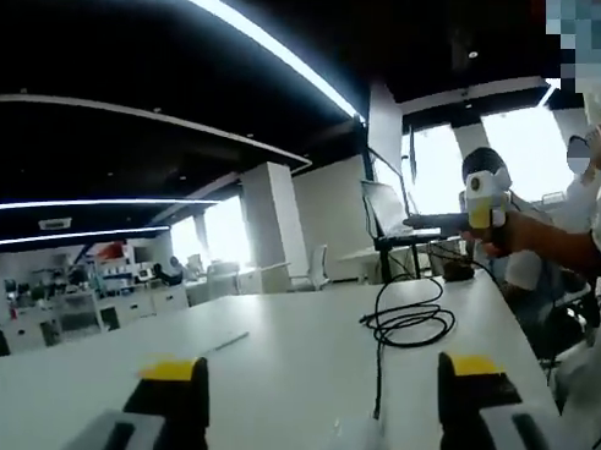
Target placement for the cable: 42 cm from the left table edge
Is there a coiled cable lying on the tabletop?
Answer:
Yes, there is
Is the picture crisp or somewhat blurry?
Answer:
Somewhat blurry
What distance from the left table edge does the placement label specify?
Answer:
42 cm
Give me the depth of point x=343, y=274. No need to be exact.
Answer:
The distance from the camera to point x=343, y=274 is 18 feet.
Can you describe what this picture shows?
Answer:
A wide-angle view across a white table in an office-like room, with a coiled black cable, a laptop on a stand, people at the right and gripper jaws with yellow parts in the foreground.
